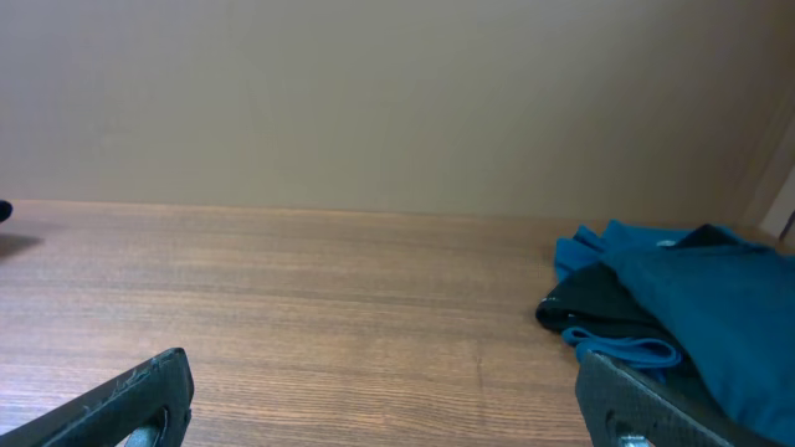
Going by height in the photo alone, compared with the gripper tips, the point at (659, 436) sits lower.
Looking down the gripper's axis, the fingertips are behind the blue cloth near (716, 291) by 25.3 cm.
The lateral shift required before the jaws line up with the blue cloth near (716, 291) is 30.9 cm right.
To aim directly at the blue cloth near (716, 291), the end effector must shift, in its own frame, down.
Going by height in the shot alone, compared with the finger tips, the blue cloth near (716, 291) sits higher.
